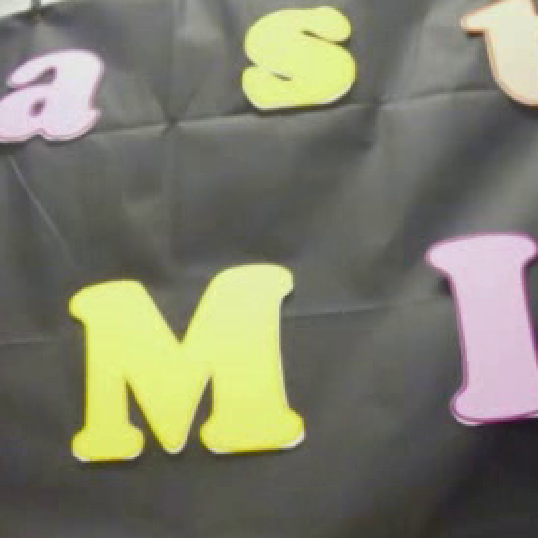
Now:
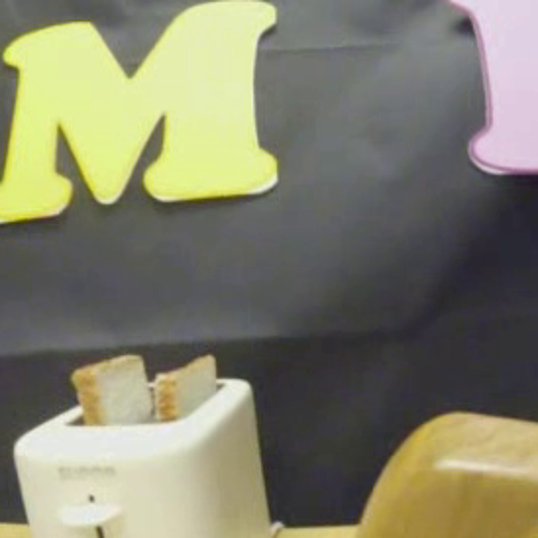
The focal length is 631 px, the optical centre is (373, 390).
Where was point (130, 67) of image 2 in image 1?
[178, 330]
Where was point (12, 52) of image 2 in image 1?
[75, 304]
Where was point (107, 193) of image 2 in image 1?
[172, 444]
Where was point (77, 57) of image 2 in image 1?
[132, 316]
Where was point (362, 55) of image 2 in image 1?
[364, 319]
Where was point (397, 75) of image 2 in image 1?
[393, 338]
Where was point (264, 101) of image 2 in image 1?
[289, 364]
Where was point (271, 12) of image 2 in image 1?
[288, 277]
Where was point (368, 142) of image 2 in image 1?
[374, 402]
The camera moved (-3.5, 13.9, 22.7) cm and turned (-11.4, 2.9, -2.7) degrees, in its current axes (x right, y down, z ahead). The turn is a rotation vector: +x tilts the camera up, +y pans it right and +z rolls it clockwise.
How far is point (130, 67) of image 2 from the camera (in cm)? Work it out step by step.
Same point in image 1: (178, 330)
Lens distortion: too large to triangulate
Depth by eye ~ 60.2 cm
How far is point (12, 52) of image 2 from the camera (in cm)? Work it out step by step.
Same point in image 1: (75, 304)
Lens distortion: too large to triangulate
Depth by eye ~ 57.6 cm
